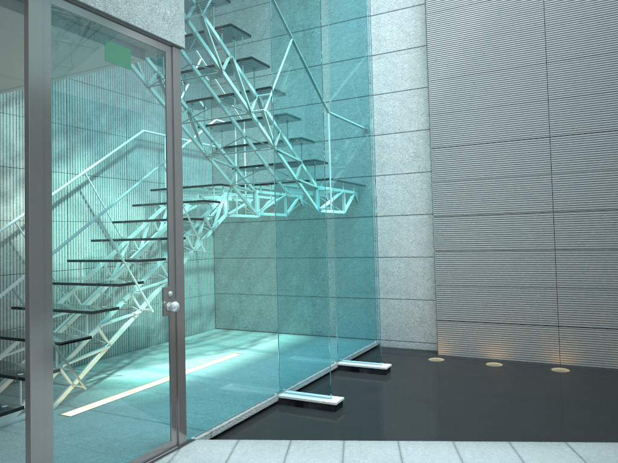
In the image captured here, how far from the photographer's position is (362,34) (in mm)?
4377

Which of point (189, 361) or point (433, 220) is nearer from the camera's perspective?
point (189, 361)

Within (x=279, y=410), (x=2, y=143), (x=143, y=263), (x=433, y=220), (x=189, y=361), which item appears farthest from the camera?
(x=433, y=220)

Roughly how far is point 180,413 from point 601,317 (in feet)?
10.9

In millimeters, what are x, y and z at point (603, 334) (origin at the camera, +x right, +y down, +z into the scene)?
(2318, 960, 4206)

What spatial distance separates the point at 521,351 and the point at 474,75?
2.41 metres

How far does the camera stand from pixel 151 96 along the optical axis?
2.62 metres

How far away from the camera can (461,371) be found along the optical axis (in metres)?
4.22

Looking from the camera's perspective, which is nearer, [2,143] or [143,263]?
[143,263]

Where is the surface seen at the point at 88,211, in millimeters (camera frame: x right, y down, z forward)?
(-933, -5, 2262)

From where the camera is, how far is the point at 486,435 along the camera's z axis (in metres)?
2.88

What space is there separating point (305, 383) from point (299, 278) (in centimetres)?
68

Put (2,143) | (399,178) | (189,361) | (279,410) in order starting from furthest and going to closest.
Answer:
1. (399,178)
2. (2,143)
3. (279,410)
4. (189,361)

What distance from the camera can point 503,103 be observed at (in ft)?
15.1

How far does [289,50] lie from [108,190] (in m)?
1.75

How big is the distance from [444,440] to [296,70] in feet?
7.93

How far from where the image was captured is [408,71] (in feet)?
17.0

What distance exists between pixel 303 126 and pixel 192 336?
1534mm

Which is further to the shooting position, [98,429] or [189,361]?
[189,361]

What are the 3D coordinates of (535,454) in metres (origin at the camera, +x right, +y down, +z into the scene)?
(1.05, 1.12, 2.48)

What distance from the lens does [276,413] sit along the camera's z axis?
3320 mm

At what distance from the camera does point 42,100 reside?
2081 millimetres

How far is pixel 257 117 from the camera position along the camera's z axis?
11.4 ft
